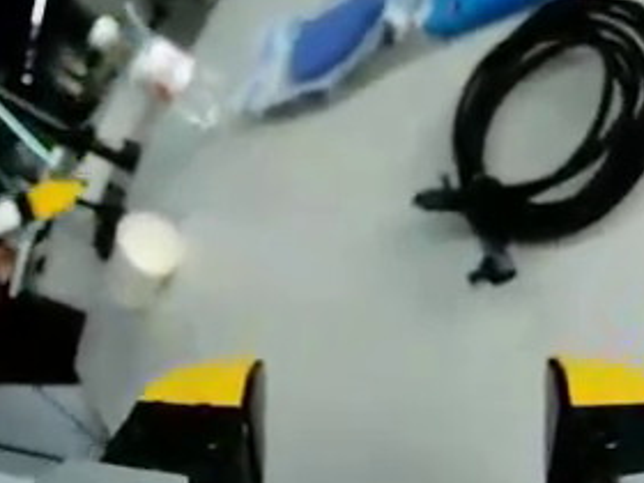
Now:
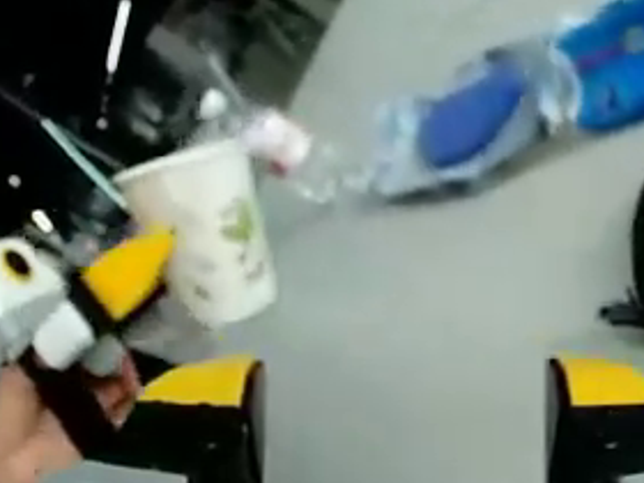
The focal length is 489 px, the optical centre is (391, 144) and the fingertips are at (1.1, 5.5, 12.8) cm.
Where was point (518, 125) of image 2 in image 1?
[373, 36]
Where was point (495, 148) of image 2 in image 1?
[351, 59]
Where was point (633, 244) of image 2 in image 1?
[454, 134]
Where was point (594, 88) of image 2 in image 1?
out of view
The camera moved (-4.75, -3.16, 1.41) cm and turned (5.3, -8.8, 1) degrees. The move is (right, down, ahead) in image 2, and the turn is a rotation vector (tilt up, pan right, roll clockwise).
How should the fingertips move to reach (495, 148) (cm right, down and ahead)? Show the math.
Same point in image 1: (351, 59)
Lens distortion: small
With the camera's turn undone = (351, 59) rotated by (-5.3, 8.8, -1) degrees = (425, 105)
Parallax in x = 425 - 495 = -70 px
Pixels from centre = 425 - 391 = 34 px
Depth = (focal length * move right - pixels from centre * move ahead) / parallax = (489 * (-4.75) - 34 * 1.41) / (-70) = (-2322.75 - 47.94) / (-70) = -2370.69 / (-70) = 33.9 cm
Right of the camera = (x - centre x) * depth / focal length = (495 - 391) * 33.9 / 489 = 7.2 cm
Down from the camera = (y - centre y) * depth / focal length = (148 - 144) * 33.9 / 489 = 0.3 cm
Offset = (right, down, depth) - fingertips = (7.2, 0.3, 33.9) - (1.1, 5.5, 12.8) = (6.1, -5.2, 21.1) cm
Between the fingers? no
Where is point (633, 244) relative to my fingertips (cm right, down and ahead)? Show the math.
Same point in image 1: (454, 134)
Lens distortion: too large to triangulate
Depth by eye: about 19.9 cm
Right of the camera: about 11.0 cm
Down from the camera: about 4.6 cm
Offset = (right, down, depth) - fingertips = (11.0, 4.6, 19.9) - (1.1, 5.5, 12.8) = (9.9, -0.9, 7.1) cm
Between the fingers? no
